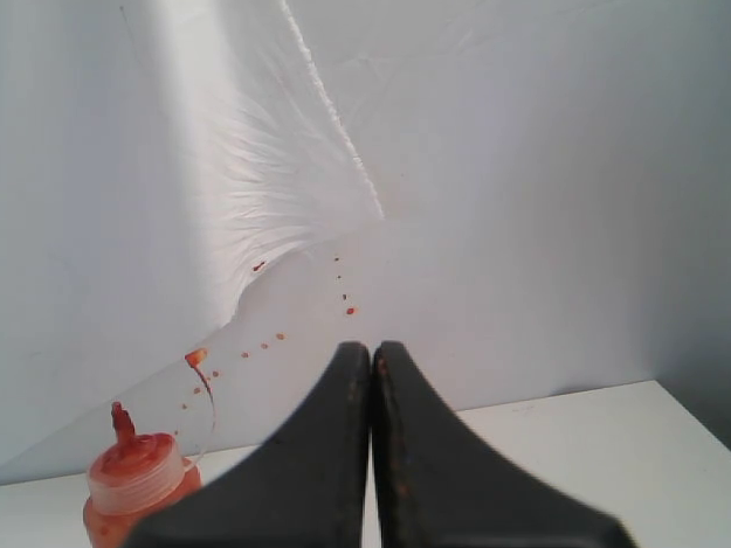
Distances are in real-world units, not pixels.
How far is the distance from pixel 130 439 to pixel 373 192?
0.33 metres

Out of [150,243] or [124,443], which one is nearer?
[124,443]

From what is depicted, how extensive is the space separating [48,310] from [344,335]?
312mm

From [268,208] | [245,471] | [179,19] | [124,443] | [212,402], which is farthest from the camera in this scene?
[212,402]

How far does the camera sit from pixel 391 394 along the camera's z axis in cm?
9.4

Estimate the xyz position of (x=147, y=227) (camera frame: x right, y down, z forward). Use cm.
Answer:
(-21.0, -4.5, 55.7)

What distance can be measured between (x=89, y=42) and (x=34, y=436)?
1.451 feet

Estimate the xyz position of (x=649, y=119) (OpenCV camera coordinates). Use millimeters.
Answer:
(289, -157, 588)

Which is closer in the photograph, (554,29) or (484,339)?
(554,29)

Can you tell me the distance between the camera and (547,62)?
56.8 cm

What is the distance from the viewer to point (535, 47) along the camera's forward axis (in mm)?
563

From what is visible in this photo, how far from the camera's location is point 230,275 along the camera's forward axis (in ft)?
1.82

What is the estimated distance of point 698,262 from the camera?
0.64 metres

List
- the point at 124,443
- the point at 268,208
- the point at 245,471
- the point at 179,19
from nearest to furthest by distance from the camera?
1. the point at 245,471
2. the point at 124,443
3. the point at 179,19
4. the point at 268,208

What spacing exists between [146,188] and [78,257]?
0.11 m

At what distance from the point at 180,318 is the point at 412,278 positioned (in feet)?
0.81

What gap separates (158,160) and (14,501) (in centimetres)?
43.2

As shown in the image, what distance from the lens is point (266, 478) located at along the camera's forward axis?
0.07 m

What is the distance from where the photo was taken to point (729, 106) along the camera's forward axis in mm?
584

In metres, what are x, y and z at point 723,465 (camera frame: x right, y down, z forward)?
(0.323, 0.173, 0.535)

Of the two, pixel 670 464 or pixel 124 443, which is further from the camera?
pixel 670 464

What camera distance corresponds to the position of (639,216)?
62.1 cm

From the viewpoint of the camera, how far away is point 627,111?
23.02 inches
